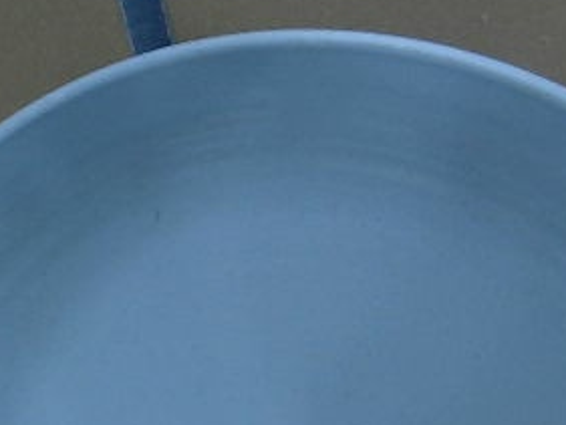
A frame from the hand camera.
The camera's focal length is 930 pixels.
What's the depth to the spot at pixel (242, 127)?
[A] 18.6cm [B] 36.7cm
A

How far is the spot at pixel (242, 127) to the spot at pixel (488, 363)?
[A] 12.0cm [B] 3.6cm [C] 1.9cm [D] 6.5cm
D

How far from the camera would you say the spot at pixel (482, 419) is?
[A] 9.2cm [B] 13.0cm [C] 18.4cm [D] 6.5cm
C

